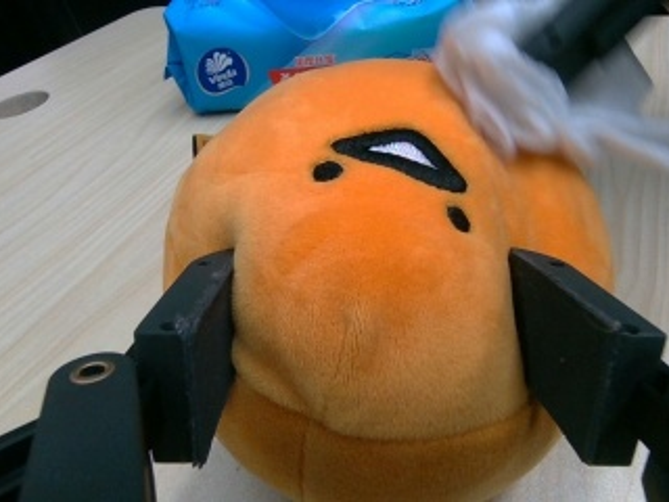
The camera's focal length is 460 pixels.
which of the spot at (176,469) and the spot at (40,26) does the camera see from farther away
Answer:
The spot at (40,26)
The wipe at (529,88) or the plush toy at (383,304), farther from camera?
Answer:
The wipe
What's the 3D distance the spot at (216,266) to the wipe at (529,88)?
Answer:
Around 8.3 cm
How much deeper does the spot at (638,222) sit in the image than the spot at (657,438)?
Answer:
Around 13.8 cm
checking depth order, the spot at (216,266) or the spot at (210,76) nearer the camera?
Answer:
The spot at (216,266)
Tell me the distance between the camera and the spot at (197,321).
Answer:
Around 6.8 cm
